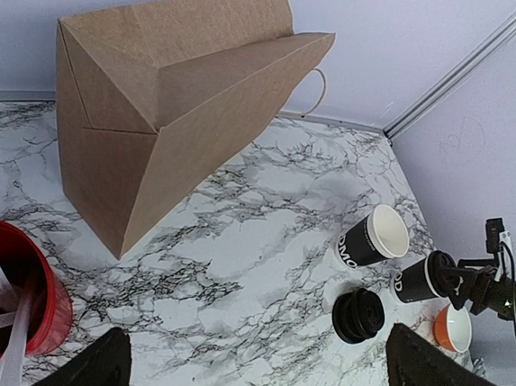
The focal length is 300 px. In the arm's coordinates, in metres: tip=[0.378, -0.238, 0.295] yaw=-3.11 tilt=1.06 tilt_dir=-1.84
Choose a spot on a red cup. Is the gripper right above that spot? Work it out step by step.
Red cup: pixel (20, 258)
Where the gripper would land: (146, 350)
Gap right in the image: about -0.149 m
Gap up in the image: about 0.064 m
Image right, in the arm's axes = (cos(yaw), sin(yaw)) = (cos(-3.11), sin(-3.11)) = (-1.000, -0.032)
Image up, in the arm's axes = (-sin(yaw), cos(yaw)) = (0.032, -1.000)
Move = gap right * image right + gap up * image up = -0.149 * (-1.000, -0.032) + 0.064 * (0.032, -1.000) = (0.151, -0.059) m
Goal = tip + move = (0.378, -0.238) + (0.151, -0.059) = (0.529, -0.297) m
Length of the move = sqrt(0.151^2 + (-0.059)^2) = 0.162 m
Lined up (within 0.02 m)? 0.162 >= 0.02, so no
